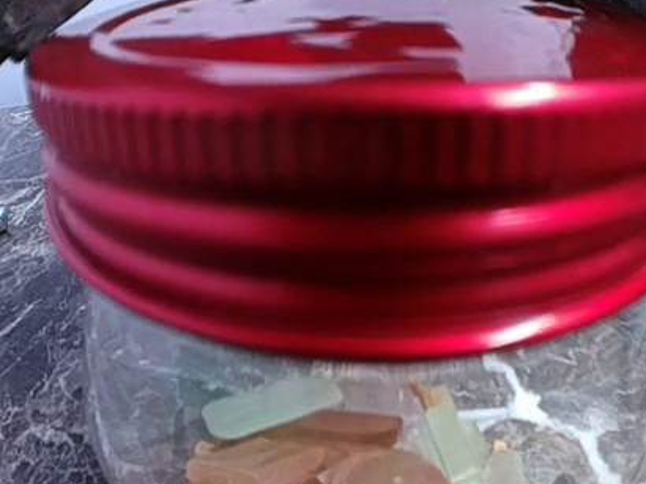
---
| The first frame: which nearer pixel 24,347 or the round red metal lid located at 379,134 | the round red metal lid located at 379,134 |
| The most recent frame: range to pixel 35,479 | 0.143 metres |
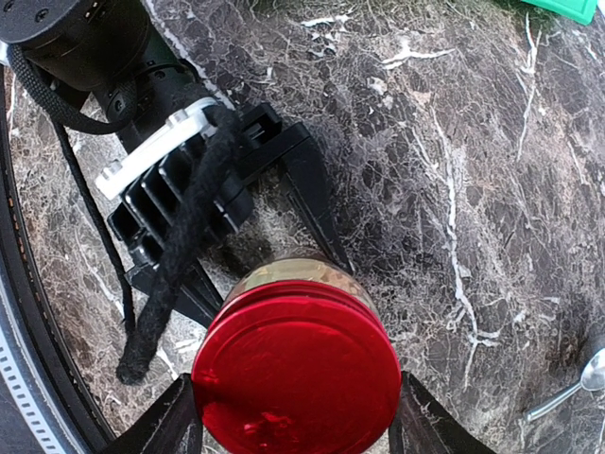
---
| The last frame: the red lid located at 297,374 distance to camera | 0.083 metres |
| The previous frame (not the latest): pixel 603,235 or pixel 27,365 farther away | pixel 27,365 |
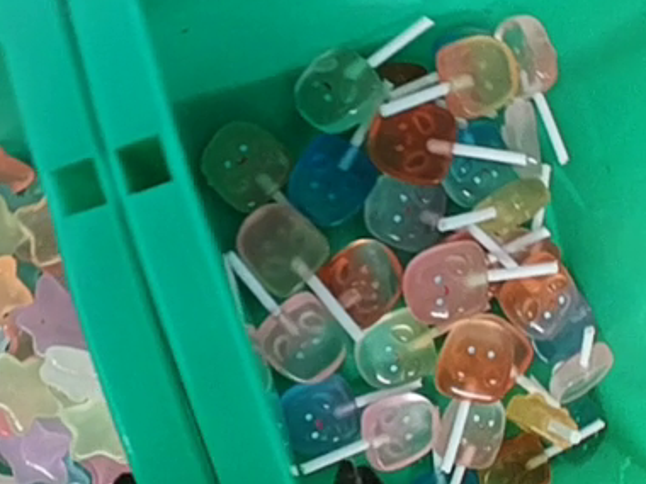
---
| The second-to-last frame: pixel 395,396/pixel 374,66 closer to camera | pixel 395,396 |
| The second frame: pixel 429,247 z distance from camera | 0.224 metres |
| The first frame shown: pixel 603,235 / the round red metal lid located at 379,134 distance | 0.022 metres |
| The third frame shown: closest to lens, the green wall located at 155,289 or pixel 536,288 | the green wall located at 155,289 |
